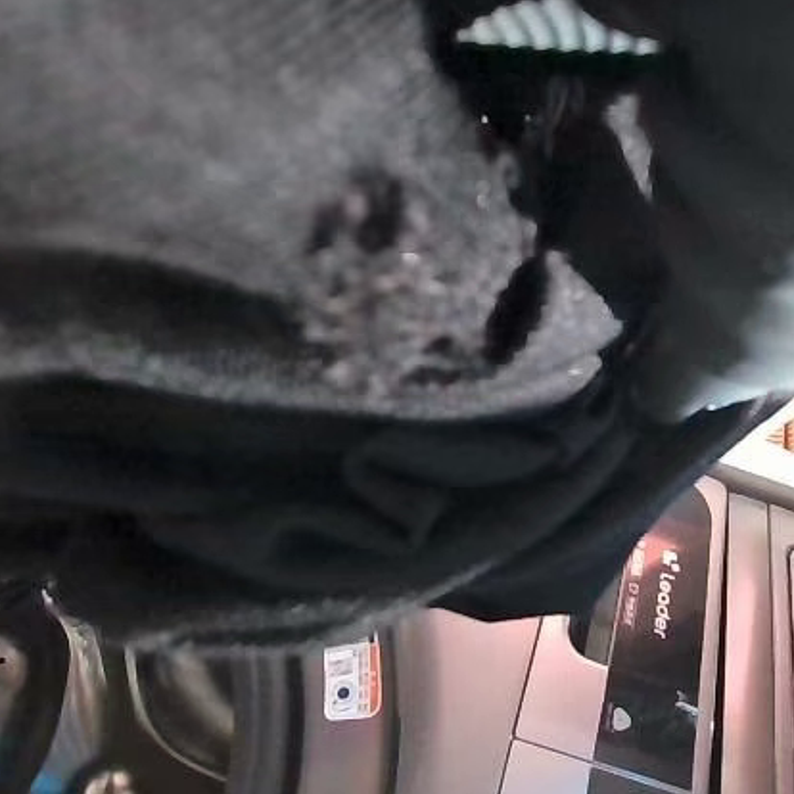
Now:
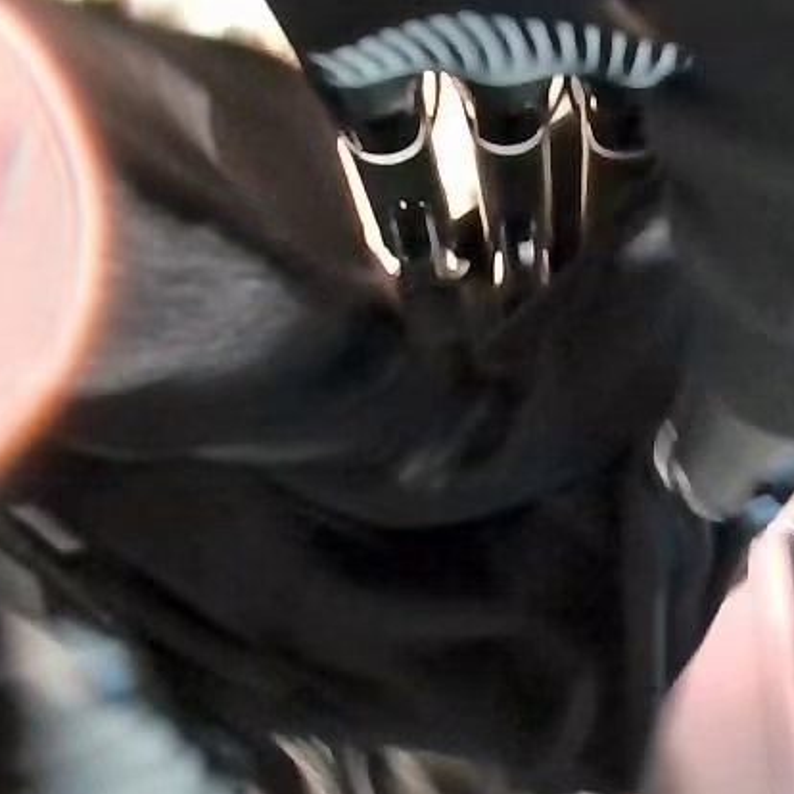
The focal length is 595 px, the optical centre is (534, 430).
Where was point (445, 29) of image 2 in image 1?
moved
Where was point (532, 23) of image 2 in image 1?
moved
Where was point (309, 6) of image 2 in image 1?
on the gripper
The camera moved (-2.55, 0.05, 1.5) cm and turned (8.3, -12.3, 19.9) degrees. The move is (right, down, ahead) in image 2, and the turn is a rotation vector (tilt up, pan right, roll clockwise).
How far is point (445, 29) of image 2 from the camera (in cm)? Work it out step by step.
In image 1: it moved, so can't triangulate
Depth ≈ 6.5 cm
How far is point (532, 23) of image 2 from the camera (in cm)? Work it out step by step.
In image 1: it moved, so can't triangulate
Depth ≈ 6.2 cm
